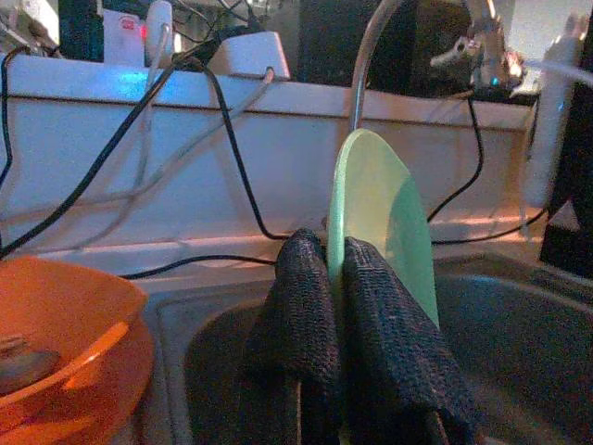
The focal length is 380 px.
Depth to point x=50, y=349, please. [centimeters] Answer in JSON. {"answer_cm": 29.5}
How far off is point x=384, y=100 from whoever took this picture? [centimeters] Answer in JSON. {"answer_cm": 50.4}
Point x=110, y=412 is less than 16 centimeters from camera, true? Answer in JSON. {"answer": false}
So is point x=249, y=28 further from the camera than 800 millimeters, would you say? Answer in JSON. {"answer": false}
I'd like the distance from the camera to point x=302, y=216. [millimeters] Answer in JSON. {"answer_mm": 533}
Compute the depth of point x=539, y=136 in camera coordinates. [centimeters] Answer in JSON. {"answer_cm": 53.7}
